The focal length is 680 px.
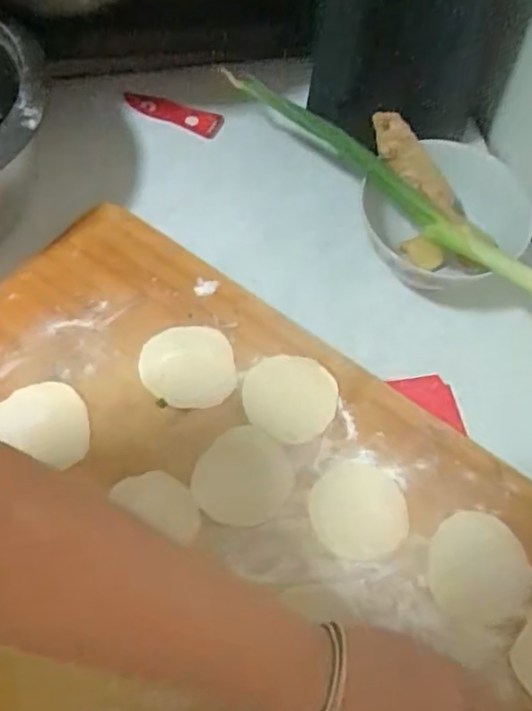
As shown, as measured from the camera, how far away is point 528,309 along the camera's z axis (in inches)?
22.19

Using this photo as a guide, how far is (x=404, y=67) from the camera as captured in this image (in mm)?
606

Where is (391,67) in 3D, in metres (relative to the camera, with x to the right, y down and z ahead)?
(0.112, -0.256, 0.602)

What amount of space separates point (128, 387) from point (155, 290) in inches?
3.37

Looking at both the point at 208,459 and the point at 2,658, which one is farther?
the point at 208,459

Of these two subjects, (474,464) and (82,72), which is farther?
(82,72)

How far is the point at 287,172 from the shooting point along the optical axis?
61.4 cm

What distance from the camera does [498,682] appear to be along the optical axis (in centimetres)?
42.3

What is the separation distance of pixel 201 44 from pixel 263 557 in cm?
49.8

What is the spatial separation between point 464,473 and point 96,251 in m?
0.337

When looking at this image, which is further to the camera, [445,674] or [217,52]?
[217,52]

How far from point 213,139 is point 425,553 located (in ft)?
1.390

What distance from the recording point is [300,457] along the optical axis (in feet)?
1.596

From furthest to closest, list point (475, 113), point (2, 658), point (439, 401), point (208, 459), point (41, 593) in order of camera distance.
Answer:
point (475, 113) > point (439, 401) > point (208, 459) > point (2, 658) > point (41, 593)

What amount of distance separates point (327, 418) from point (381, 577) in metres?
0.115

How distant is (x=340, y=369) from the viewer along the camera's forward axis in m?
0.516

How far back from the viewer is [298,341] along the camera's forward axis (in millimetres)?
527

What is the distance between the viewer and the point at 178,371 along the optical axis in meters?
0.512

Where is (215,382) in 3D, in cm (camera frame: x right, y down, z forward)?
(-3.7, 2.0, 50.8)

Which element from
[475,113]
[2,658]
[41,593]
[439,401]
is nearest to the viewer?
[41,593]

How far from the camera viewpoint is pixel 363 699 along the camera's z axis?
1.356 feet

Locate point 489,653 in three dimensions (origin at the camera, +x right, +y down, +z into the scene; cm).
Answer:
(14.1, 18.8, 43.1)

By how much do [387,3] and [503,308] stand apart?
0.871ft
